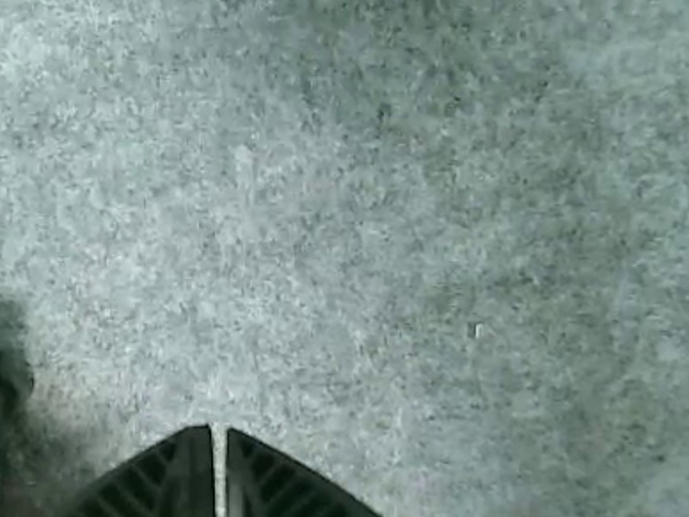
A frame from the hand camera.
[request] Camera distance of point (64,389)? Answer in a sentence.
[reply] I'd estimate 8.0 inches.
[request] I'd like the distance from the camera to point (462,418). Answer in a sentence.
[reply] That's 8.8 inches.
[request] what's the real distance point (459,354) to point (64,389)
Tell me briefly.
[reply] approx 4.1 inches
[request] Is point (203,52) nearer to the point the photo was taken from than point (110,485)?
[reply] no
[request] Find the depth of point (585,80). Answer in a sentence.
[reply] It's about 7.4 inches away.
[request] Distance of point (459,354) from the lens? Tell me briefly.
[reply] Estimated at 8.4 inches.
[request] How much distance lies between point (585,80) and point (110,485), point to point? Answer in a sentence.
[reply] My estimate is 5.3 inches.
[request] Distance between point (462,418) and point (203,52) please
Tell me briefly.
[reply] roughly 4.6 inches
